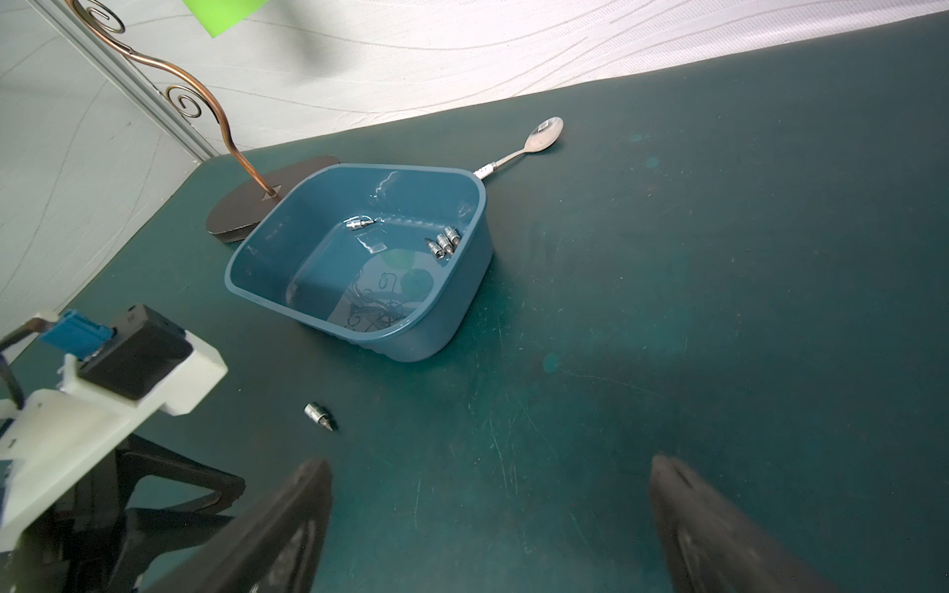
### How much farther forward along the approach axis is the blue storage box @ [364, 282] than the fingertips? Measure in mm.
253 millimetres.

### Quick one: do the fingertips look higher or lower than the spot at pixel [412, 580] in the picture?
Higher.

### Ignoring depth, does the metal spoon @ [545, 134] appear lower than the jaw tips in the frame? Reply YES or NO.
NO.

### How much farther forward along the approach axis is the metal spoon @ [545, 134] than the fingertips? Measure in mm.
370 millimetres.

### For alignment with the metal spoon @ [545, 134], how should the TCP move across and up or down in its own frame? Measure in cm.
Right by 7.5 centimetres, up by 6.7 centimetres.

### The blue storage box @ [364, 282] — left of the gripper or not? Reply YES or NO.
YES.

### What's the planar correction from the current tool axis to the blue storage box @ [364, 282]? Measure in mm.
Left by 124 millimetres, down by 61 millimetres.

